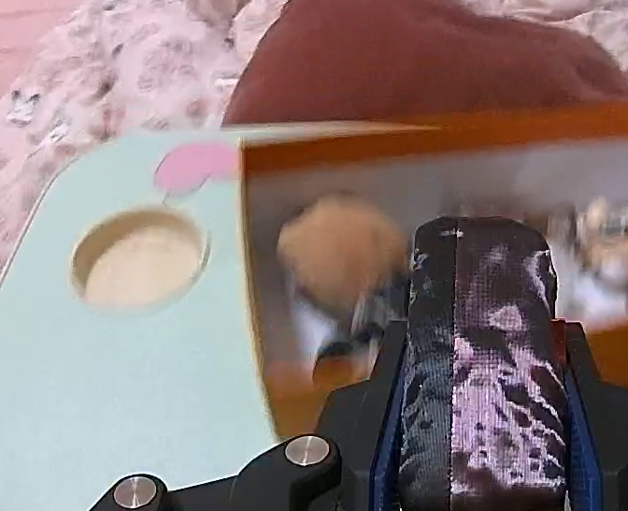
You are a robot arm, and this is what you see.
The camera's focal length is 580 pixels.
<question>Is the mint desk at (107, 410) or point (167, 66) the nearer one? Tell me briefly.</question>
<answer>The mint desk at (107, 410) is closer to the camera.</answer>
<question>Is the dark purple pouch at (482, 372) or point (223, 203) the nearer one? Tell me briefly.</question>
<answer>The dark purple pouch at (482, 372) is closer to the camera.</answer>
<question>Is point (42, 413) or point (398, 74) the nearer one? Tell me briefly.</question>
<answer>Point (42, 413) is closer to the camera.</answer>
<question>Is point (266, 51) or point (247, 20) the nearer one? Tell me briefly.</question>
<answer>Point (266, 51) is closer to the camera.</answer>
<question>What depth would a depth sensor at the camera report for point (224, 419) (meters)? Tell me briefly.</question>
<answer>Maybe 0.22 m.</answer>
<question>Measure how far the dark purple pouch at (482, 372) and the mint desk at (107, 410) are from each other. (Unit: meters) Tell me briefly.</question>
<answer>It's about 0.19 m.</answer>
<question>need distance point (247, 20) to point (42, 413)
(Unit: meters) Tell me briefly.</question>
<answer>About 0.67 m, straight-line.</answer>
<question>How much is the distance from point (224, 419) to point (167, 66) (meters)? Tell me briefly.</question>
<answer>~0.48 m</answer>
